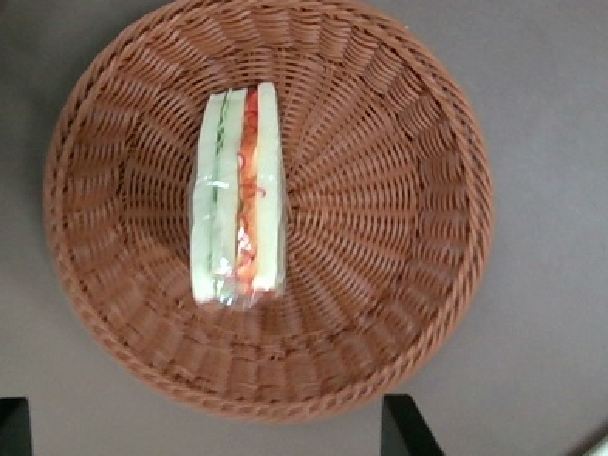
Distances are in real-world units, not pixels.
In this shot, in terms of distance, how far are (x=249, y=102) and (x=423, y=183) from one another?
13.5 cm

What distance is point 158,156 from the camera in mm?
423

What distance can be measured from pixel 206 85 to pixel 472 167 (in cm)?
18.6

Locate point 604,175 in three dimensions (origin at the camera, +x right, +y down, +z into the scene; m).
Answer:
(0.216, -0.038, 0.438)

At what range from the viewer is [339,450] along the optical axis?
0.490 meters

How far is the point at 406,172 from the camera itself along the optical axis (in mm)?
425

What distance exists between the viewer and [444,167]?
400mm

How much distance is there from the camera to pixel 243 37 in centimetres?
39.3

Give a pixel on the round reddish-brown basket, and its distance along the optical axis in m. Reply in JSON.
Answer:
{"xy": [401, 170], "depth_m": 0.424}

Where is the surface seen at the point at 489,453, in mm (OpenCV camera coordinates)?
(148, 180, 490)

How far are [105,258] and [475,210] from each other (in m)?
0.255

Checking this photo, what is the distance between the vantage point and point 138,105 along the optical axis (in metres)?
0.409

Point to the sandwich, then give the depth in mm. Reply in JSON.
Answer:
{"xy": [235, 195], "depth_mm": 350}

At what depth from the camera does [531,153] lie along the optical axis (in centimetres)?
43.4

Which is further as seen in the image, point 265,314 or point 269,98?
point 265,314

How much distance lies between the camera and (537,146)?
1.419ft

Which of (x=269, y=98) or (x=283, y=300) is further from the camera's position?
(x=283, y=300)

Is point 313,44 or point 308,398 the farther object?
point 308,398
